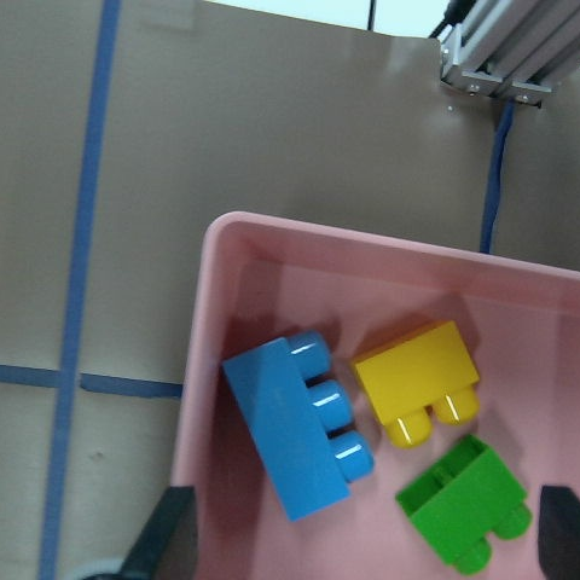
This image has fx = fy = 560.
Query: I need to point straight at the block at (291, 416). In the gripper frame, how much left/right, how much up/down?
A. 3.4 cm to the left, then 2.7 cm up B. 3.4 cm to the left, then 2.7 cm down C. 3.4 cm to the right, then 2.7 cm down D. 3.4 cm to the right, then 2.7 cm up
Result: B. 3.4 cm to the left, then 2.7 cm down
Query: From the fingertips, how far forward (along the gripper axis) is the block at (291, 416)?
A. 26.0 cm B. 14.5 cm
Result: B. 14.5 cm
